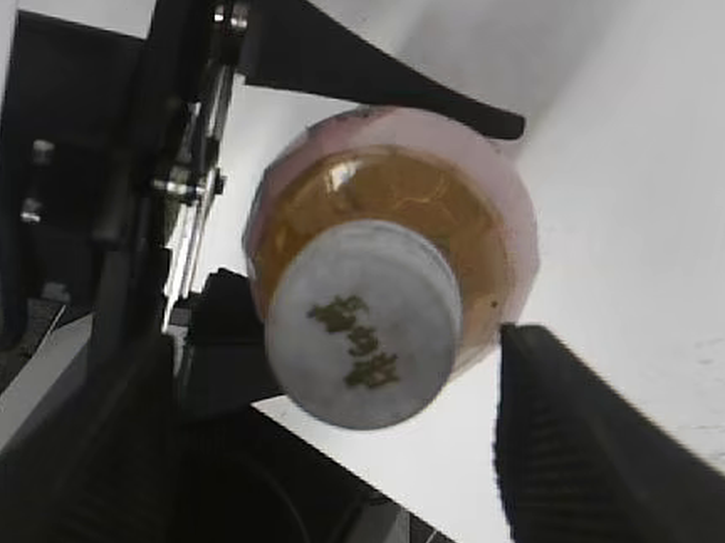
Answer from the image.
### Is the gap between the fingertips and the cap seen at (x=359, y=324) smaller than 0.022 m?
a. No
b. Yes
b

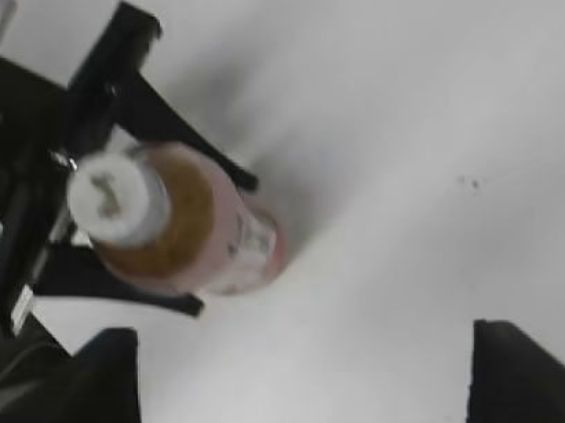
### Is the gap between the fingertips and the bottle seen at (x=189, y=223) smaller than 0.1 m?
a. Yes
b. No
b

